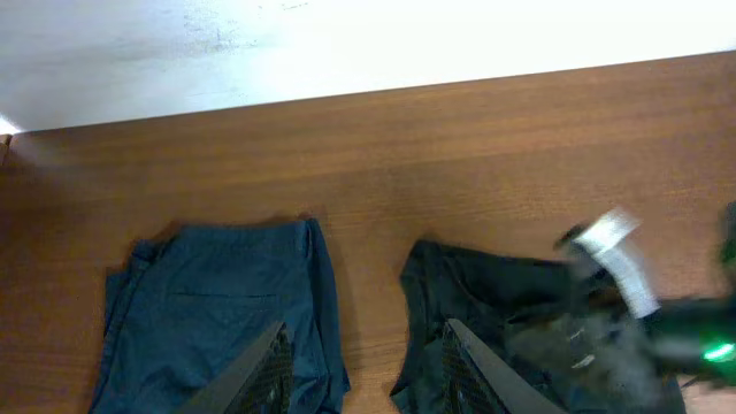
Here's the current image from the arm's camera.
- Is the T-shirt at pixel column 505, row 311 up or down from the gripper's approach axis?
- Down.
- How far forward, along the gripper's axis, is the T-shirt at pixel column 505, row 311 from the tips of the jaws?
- 29.0 cm.
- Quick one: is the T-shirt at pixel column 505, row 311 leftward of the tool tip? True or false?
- False.
